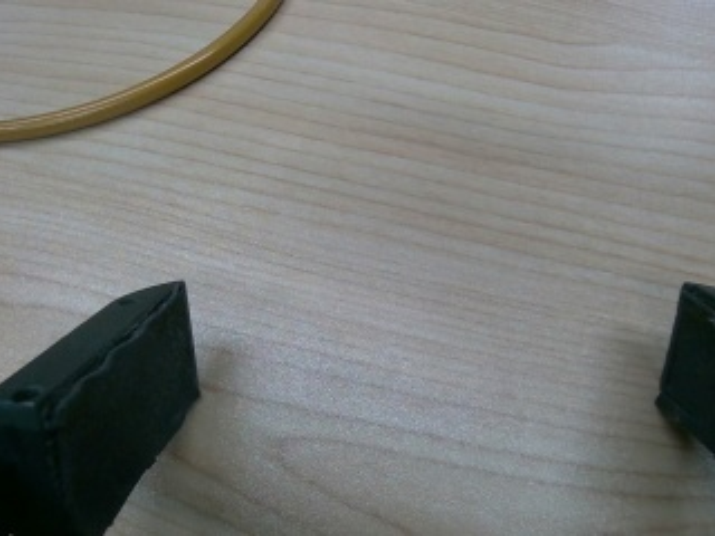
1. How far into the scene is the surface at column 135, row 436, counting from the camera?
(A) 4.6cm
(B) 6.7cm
B
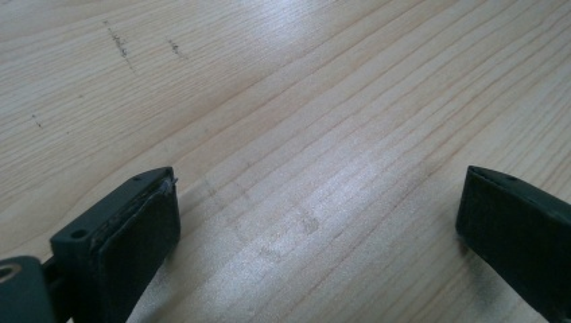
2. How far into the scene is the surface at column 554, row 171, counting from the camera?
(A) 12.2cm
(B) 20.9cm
A
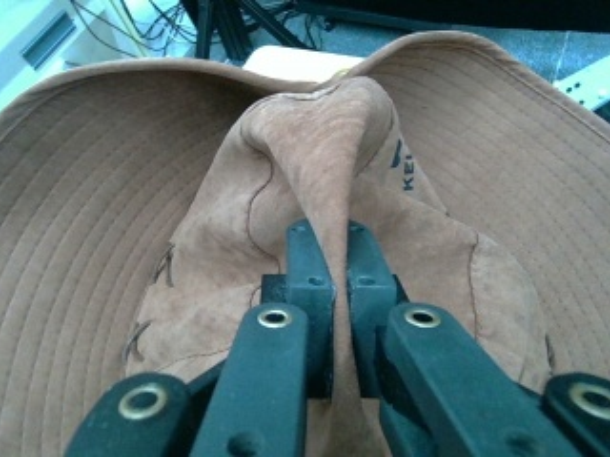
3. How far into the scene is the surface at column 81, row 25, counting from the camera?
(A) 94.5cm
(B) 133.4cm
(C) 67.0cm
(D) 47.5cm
B
